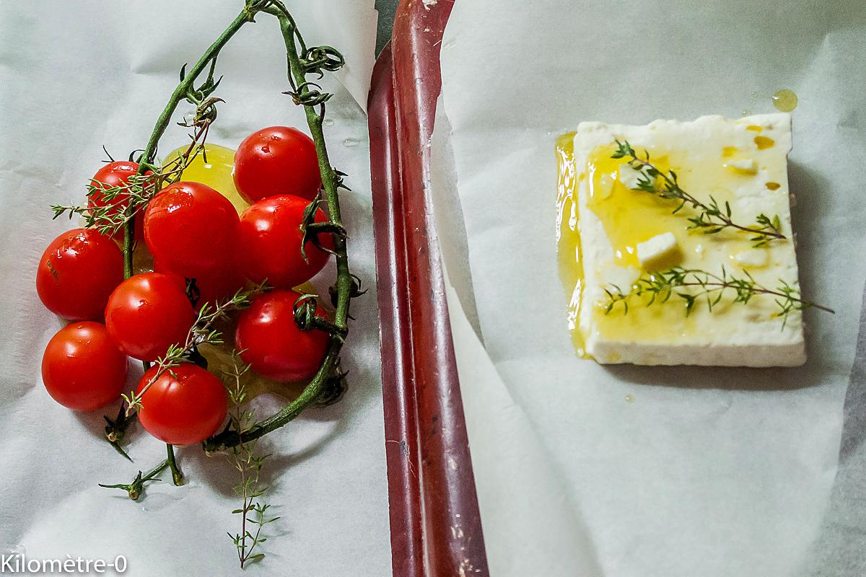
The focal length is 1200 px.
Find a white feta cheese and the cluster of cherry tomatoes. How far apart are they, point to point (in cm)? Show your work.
White feta cheese: at (654, 226), depth: about 39.0 cm
Cluster of cherry tomatoes: at (166, 298), depth: about 40.5 cm
Gap across the image: about 16.3 cm
Depth gap = 40.5 - 39.0 = 1.5 cm
Total distance = sqrt(gap across the image^2 + depth gap^2) = sqrt(16.3^2 + 1.5^2) = 16.4 cm
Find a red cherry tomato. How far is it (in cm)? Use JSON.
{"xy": [190, 228], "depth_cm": 40.1}
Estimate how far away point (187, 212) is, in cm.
40.0
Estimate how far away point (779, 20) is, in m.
0.424
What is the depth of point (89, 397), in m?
0.419
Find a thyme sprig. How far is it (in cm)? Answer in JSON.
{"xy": [706, 291], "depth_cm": 38.3}
